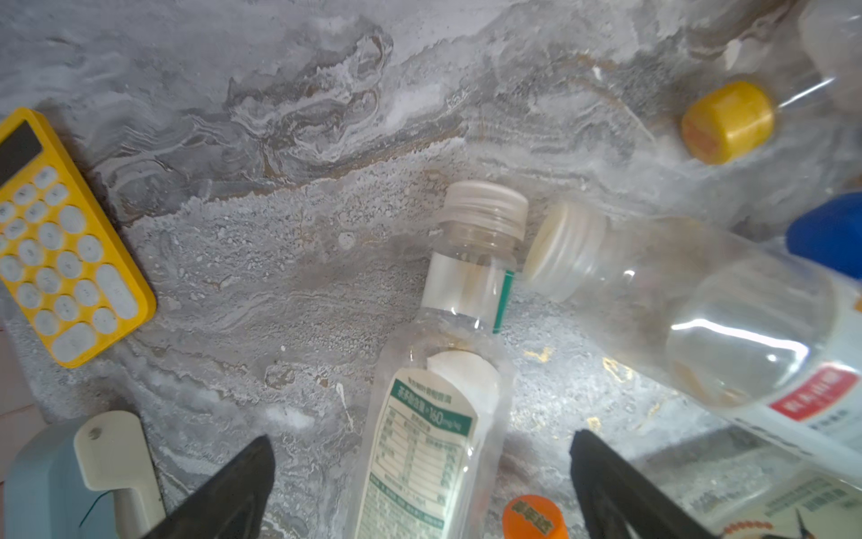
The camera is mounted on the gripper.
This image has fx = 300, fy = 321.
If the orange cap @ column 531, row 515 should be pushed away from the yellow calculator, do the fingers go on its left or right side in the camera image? left
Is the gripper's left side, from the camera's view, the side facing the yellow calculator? yes
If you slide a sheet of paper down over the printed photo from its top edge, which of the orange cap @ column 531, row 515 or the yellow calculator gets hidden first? the yellow calculator
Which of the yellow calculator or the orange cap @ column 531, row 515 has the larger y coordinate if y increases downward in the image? the orange cap
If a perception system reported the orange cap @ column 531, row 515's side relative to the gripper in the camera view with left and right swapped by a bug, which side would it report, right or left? left
